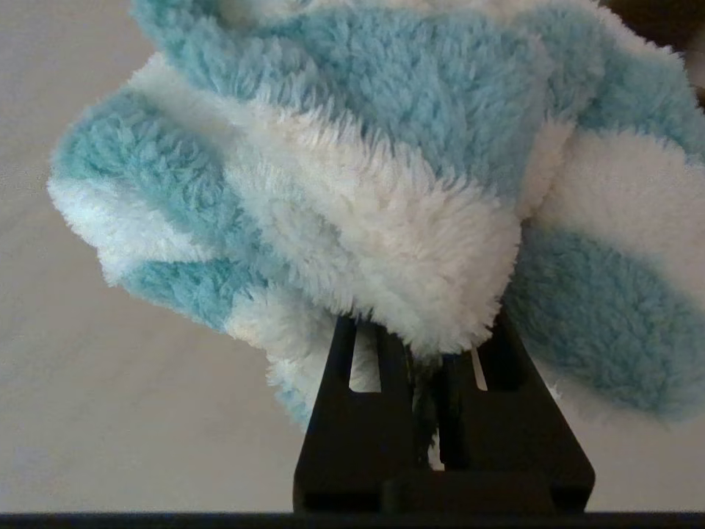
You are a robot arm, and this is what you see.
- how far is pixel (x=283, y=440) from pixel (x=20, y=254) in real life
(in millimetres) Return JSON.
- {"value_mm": 176}
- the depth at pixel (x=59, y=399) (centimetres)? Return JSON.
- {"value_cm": 23.1}
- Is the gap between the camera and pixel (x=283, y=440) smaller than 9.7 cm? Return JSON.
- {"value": false}
